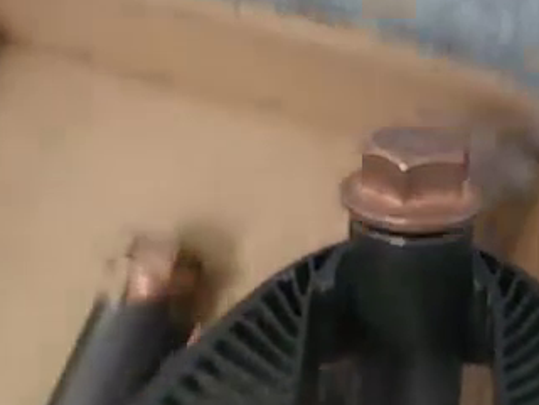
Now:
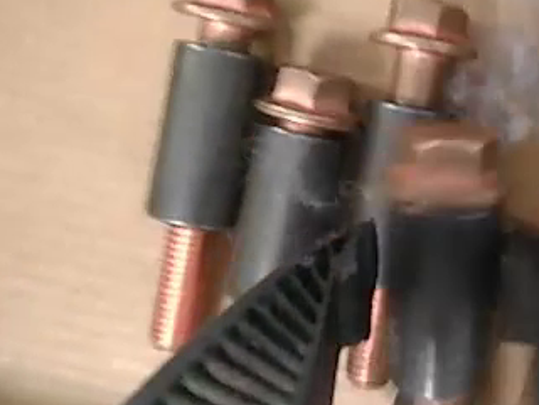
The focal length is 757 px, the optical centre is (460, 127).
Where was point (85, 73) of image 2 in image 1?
[1, 320]
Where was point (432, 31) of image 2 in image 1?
hidden
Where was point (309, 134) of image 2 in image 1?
hidden
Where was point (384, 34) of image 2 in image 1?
hidden
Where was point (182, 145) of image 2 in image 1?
[75, 402]
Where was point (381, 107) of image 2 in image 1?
hidden
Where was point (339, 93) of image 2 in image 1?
hidden
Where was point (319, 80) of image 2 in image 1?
hidden
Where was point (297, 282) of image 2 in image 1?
on the gripper
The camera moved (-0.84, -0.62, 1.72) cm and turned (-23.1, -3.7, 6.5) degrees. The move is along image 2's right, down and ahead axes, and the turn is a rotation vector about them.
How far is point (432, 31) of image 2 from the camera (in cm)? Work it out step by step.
Same point in image 1: hidden, so can't triangulate
Depth by eye: about 14.5 cm
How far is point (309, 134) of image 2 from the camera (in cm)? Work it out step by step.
Same point in image 1: hidden, so can't triangulate
Depth by eye: about 14.7 cm
